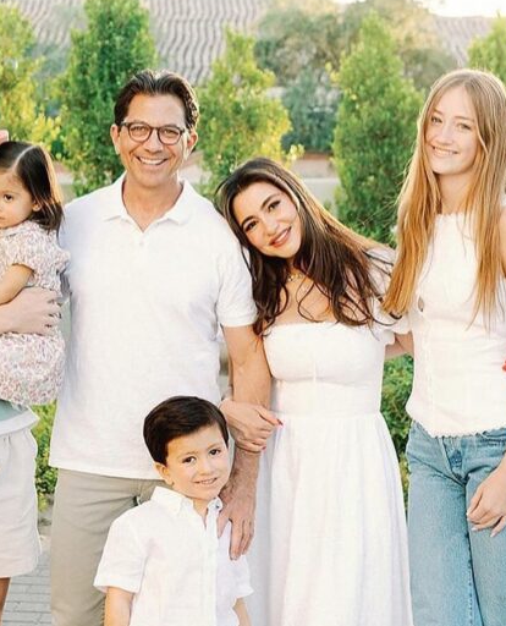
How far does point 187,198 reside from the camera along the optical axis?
3184 mm

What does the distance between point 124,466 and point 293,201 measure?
78cm

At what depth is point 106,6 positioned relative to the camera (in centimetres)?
1050

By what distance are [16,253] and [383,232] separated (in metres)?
7.55

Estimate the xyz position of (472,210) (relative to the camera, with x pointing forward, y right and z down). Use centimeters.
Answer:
(310, 53, -25)

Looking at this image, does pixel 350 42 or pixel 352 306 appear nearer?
pixel 352 306

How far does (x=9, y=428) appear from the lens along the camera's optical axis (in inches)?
119

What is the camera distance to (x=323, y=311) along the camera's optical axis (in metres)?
3.16

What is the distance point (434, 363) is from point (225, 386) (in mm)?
6510

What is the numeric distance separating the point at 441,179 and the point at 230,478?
91 cm

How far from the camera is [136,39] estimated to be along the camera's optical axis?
1066 centimetres

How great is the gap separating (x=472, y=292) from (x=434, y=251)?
0.15 metres

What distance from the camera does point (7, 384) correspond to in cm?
291

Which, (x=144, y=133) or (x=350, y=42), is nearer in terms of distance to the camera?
(x=144, y=133)

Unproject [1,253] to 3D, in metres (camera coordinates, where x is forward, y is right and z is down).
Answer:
(2.98, -0.60, -0.14)

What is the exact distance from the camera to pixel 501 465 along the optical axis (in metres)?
3.04

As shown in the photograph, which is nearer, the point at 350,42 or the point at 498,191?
the point at 498,191

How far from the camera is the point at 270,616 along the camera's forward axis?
3.27m

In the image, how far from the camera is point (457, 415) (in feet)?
10.3

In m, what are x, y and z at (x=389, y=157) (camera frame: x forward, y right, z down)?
(10.73, 1.15, -1.32)

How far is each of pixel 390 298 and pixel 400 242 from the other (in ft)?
0.47
